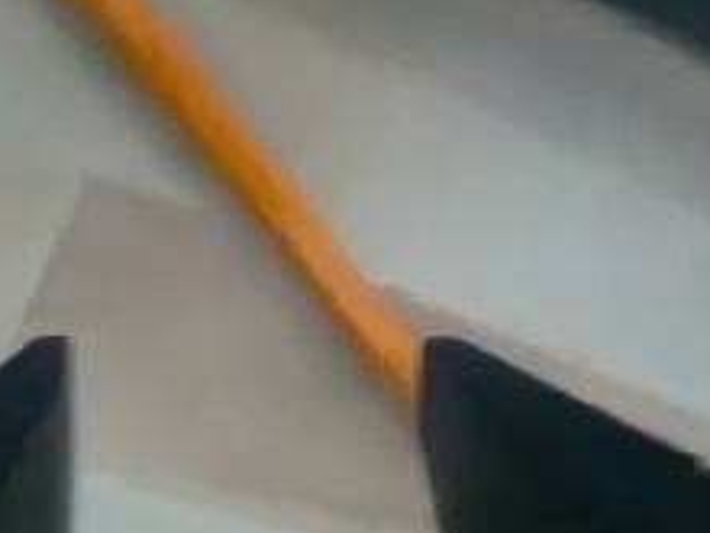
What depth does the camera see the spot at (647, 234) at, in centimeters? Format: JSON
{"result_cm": 18.1}
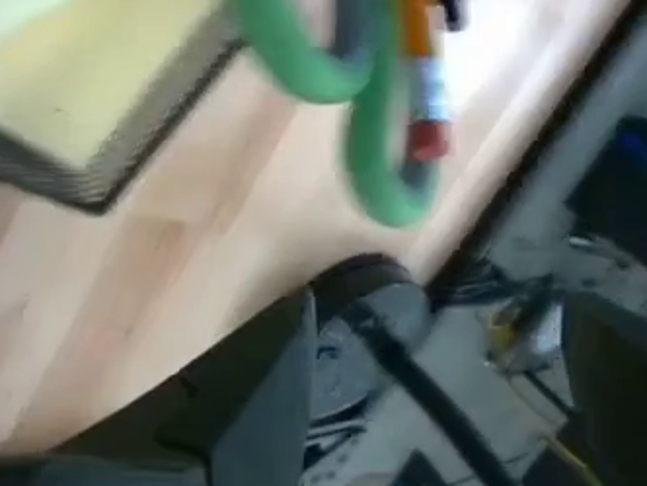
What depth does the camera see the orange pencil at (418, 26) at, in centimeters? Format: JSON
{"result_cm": 12.6}
